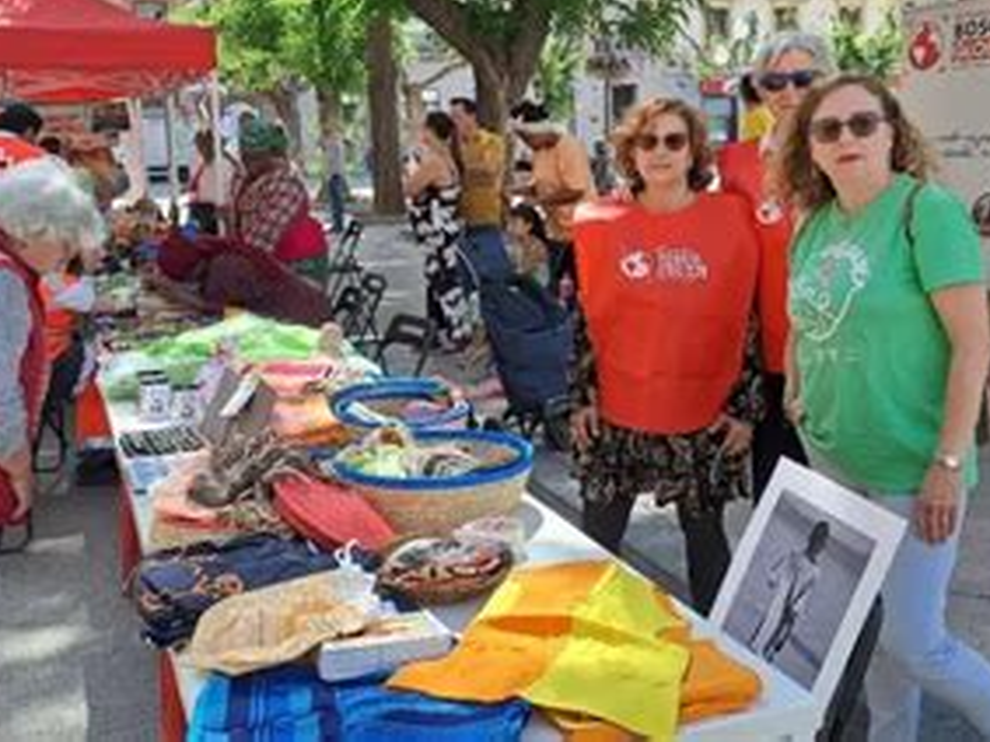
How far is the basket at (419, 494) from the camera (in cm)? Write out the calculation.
Opposite edges: (360, 494), (531, 446)
Real span ≈ 33.9 cm
Span in pixels = √((531 - 360)² + (494 - 446)²) = 178 px
Focal length ≈ 1360 px
Distance from the camera = focal length × real span / span in pixels = 1360 × 33.9 / 178 = 259.0 cm
